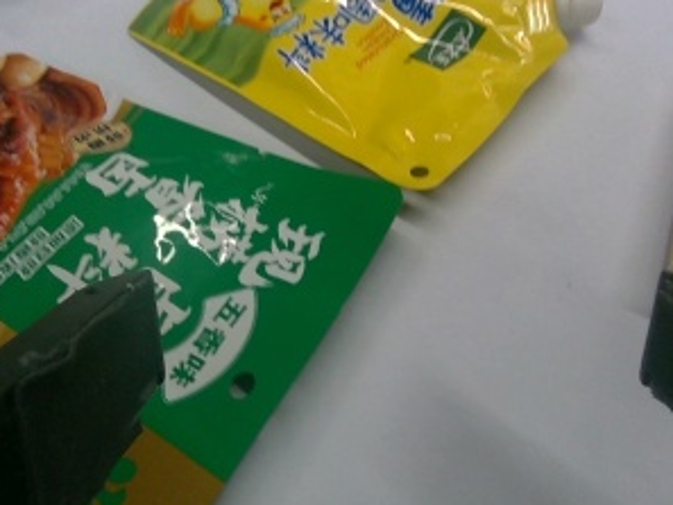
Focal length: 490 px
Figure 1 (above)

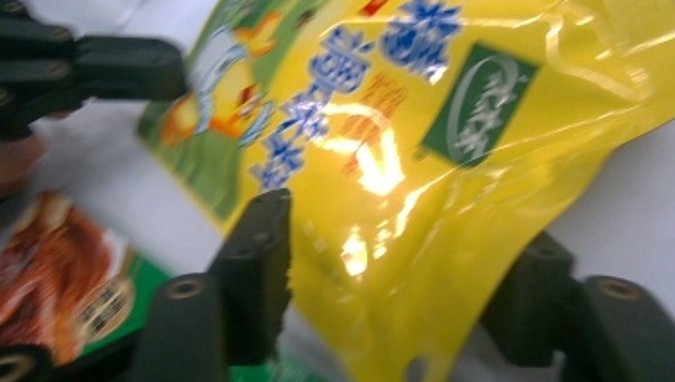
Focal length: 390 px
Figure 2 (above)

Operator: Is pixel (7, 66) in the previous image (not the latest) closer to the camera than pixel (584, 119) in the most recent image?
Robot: No
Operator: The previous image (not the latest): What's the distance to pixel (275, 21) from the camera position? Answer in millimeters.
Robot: About 228 mm
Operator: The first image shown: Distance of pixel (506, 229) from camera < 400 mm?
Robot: Yes
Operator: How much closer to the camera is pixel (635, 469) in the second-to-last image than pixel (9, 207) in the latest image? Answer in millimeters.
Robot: 94 mm
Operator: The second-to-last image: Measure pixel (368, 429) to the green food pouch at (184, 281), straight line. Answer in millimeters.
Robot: About 78 mm
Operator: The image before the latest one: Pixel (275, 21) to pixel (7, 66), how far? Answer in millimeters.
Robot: About 137 mm
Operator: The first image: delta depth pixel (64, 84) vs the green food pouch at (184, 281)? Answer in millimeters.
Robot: About 70 mm
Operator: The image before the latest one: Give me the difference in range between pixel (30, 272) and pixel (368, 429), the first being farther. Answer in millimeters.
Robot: About 28 mm
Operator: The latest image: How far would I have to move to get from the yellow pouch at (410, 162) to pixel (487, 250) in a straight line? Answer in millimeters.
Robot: About 45 mm
